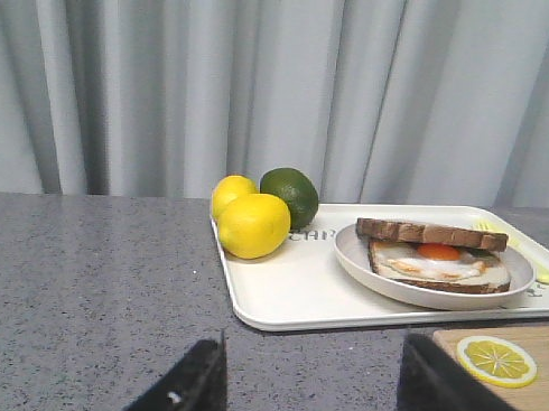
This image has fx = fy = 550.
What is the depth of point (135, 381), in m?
0.376
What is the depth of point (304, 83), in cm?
68.4
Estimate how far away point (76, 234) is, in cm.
57.4
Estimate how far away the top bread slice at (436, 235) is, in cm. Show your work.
Real size ≈ 14.9 cm
Opposite edges: (355, 227), (507, 242)
Size in the image = √((507 − 355)² + (242 − 227)²) = 153 px
Distance = focal length × real size / size in the image = 550 × 14.9 / 153 = 53.6 cm
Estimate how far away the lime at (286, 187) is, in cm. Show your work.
Real size ≈ 7.3 cm
Opposite edges: (272, 170), (312, 219)
Size in the image = √((312 − 272)² + (219 − 170)²) = 63 px
Distance = focal length × real size / size in the image = 550 × 7.3 / 63 = 63.7 cm
